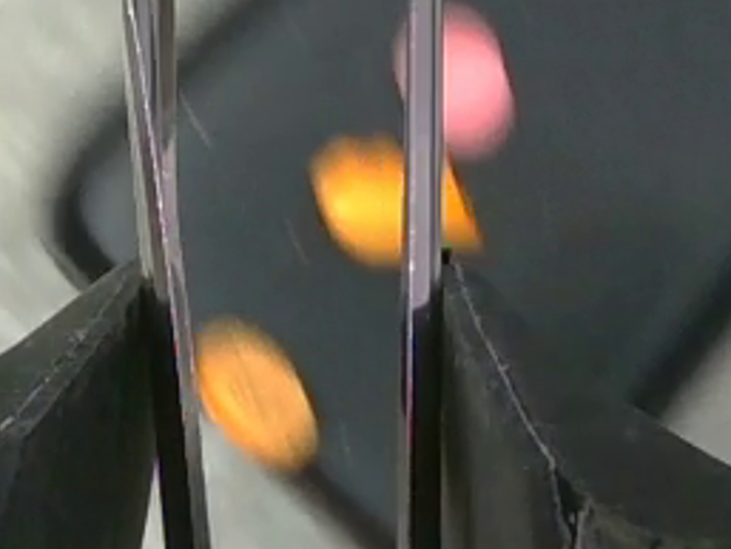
1. The point at (81, 89) is less than 0.3m from camera, true? True or false?
false
2. The point at (257, 66) is less than 0.9m from camera, true? True or false?
true
3. The point at (564, 200) is less than 0.6m from camera, true? True or false?
true
4. The point at (300, 203) is less than 0.6m from camera, true? True or false?
true
5. The point at (197, 152) is less than 0.77m from camera, true? True or false?
true
6. The point at (331, 155) is less than 1m from camera, true? True or false?
true
7. Please report the distance between the lens and the point at (351, 32). In meters, please.
about 0.447m
8. Now find how far the point at (300, 203) is from the point at (331, 155). In meters, please.
about 0.023m
